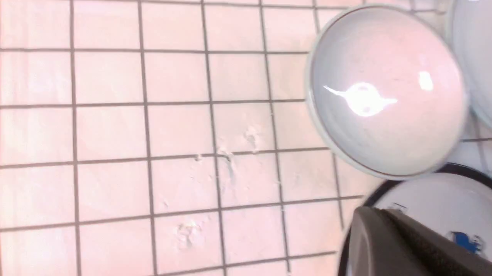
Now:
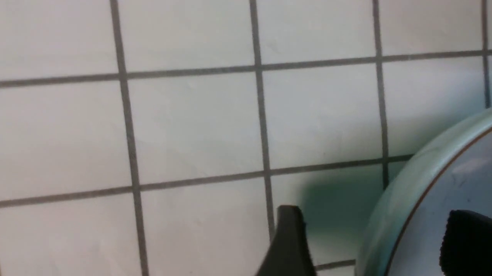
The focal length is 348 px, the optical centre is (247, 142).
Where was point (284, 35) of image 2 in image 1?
out of view
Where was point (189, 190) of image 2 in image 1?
[234, 55]
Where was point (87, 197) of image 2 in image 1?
[189, 52]
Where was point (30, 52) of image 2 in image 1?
out of view
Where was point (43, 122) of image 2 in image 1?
[173, 17]
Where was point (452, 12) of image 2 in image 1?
out of view
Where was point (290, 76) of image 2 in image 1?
[280, 10]
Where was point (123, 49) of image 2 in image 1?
out of view
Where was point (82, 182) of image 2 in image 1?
[187, 45]
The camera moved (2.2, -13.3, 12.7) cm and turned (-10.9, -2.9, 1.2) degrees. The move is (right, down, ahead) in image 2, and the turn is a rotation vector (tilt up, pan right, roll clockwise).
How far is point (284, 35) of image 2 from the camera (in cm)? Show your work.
Same point in image 1: out of view, so can't triangulate
Depth ≈ 12.6 cm
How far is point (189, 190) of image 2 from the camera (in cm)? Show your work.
Same point in image 1: (234, 55)
Lens distortion: small
Without the rotation = (234, 55) rotated by (10.9, 2.9, -1.2) degrees = (249, -20)
Shift in y = -20 − 190 = -210 px
Pixels from centre = -20 − 142 = -162 px
Depth = (focal length × move down − pixels from centre × move ahead) / shift = (348 × (-13.3) − (-162) × 12.7) / (-210) = (-4628.4 − (-2057.4)) / (-210) = -2571 / (-210) = 12.2 cm
